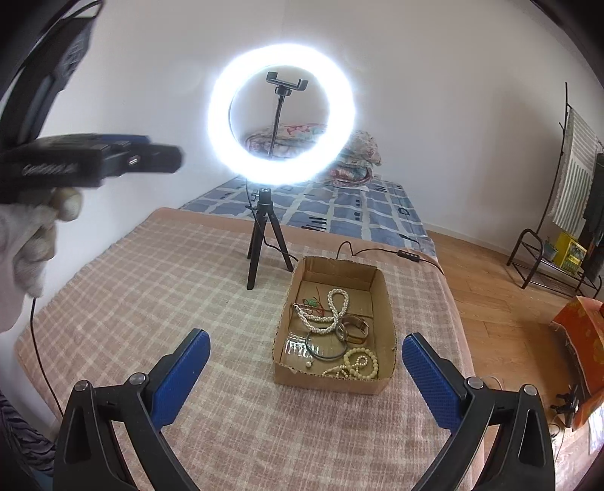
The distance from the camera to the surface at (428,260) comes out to 0.634 meters.
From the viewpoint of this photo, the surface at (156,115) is 0.556 meters away.
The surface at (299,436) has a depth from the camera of 0.244 meters.
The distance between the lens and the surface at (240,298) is 0.449 meters.
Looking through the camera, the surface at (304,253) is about 0.599 meters away.
